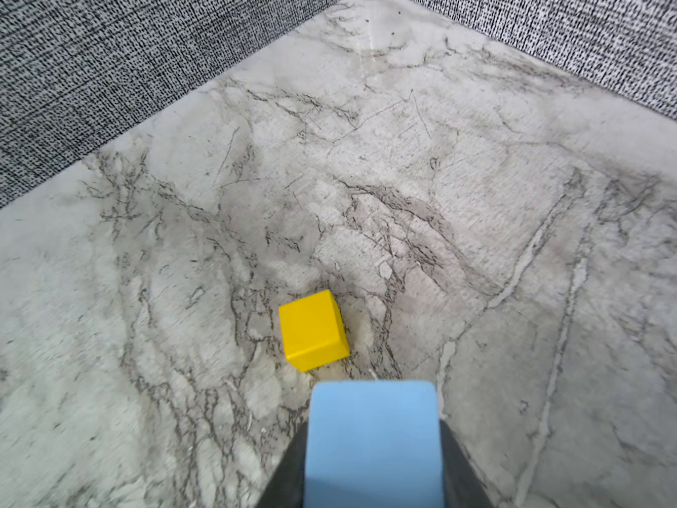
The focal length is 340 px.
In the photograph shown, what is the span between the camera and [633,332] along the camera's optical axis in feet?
0.58

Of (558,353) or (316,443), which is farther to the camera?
(558,353)

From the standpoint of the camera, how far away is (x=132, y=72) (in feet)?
1.37

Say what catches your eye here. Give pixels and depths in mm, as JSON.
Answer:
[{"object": "blue cube", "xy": [373, 459], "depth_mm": 73}, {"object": "yellow cube", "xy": [313, 330], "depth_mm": 189}]

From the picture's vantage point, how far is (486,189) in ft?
0.80

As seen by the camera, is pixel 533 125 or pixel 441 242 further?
pixel 533 125

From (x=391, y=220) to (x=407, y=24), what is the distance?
9.90 inches

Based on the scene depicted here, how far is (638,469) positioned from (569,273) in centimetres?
10.0

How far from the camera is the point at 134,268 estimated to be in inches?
10.98

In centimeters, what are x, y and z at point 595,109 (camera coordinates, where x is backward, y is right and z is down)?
(-26.2, 21.6, -11.4)

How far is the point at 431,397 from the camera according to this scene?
78 millimetres

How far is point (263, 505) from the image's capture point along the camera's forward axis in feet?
0.23

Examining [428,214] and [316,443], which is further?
[428,214]

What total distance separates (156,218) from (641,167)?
381 mm

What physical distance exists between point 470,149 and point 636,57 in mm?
150

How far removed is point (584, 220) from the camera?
0.22 metres

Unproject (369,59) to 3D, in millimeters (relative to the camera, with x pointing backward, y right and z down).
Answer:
(-352, 35, -191)

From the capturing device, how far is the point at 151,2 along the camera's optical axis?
1.281 feet
